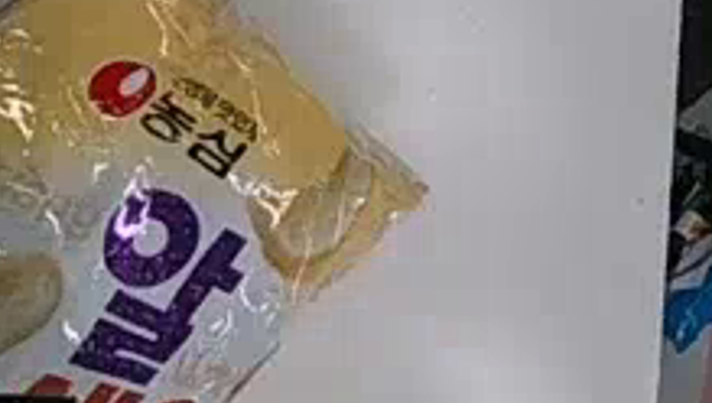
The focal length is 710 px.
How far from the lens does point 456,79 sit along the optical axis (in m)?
0.338

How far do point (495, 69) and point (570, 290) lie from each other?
0.209 metres

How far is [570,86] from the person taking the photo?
39.3cm

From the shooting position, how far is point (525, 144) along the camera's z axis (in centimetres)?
39.1

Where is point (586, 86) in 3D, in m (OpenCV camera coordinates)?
(0.131, -0.066, 0.401)

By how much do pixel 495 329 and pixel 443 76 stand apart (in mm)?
195

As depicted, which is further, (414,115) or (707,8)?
(707,8)

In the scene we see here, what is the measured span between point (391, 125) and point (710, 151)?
1388 millimetres

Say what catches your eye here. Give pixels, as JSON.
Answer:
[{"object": "bag", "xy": [144, 138]}]

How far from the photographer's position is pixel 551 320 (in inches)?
19.51

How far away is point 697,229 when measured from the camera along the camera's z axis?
7.495 ft

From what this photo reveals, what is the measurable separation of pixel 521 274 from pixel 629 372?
0.241 metres

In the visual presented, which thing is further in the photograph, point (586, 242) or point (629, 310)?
point (629, 310)

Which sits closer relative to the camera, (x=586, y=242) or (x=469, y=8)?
(x=469, y=8)

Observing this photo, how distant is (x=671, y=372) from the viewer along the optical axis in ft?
9.285

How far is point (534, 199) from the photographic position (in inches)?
16.55

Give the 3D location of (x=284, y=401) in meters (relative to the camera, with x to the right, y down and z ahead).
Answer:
(-0.037, 0.103, 0.365)

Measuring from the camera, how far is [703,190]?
7.448ft
